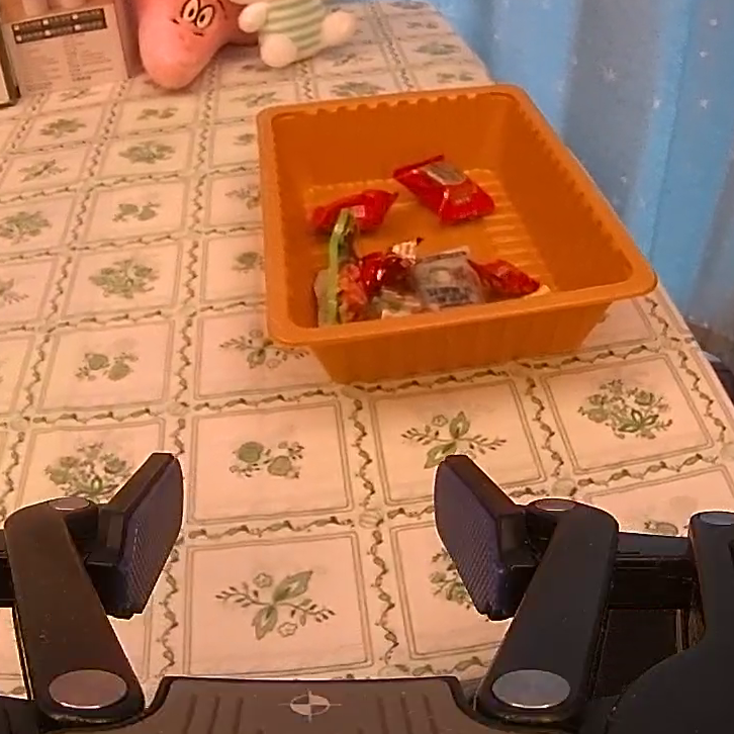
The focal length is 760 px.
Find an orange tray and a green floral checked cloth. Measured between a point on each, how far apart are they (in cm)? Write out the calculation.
Orange tray: at (554, 222), depth ≈ 50.7 cm
Green floral checked cloth: at (26, 299), depth ≈ 54.3 cm
Gap across the image ≈ 38.5 cm
Depth gap = 54.3 - 50.7 = 3.6 cm
Total distance = sqrt(gap across the image^2 + depth gap^2) = sqrt(38.5^2 + 3.6^2) = 38.7 cm
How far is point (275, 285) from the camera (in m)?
0.43
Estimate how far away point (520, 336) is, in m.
0.43
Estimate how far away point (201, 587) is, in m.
0.35
